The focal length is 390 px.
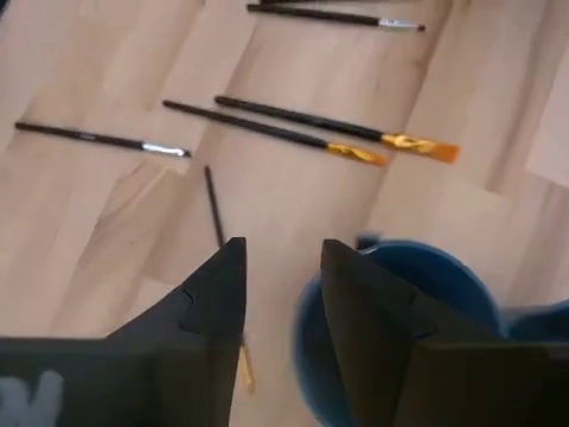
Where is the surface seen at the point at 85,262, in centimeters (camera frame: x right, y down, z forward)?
(-14.5, 3.6, 26.9)

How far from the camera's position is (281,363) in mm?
269

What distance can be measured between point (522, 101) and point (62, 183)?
355 mm

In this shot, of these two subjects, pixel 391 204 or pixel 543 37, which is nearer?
pixel 391 204

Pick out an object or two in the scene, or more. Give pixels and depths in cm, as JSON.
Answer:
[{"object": "thin brush", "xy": [216, 208], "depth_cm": 28.0}]

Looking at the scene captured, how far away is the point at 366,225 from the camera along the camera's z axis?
28.6 cm

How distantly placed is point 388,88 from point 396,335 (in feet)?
0.888

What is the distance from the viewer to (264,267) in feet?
0.909

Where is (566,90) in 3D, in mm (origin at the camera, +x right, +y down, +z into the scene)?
(215, -94, 309)

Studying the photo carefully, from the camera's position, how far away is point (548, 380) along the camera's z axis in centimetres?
3.8

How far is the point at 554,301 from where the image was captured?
286 millimetres

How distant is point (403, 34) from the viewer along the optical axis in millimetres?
308

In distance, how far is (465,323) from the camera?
6.6cm

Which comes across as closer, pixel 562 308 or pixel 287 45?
pixel 562 308

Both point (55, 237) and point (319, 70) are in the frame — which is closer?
point (55, 237)

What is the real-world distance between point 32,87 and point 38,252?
0.425ft

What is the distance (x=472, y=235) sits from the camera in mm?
289

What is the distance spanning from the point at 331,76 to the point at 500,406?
0.287 meters
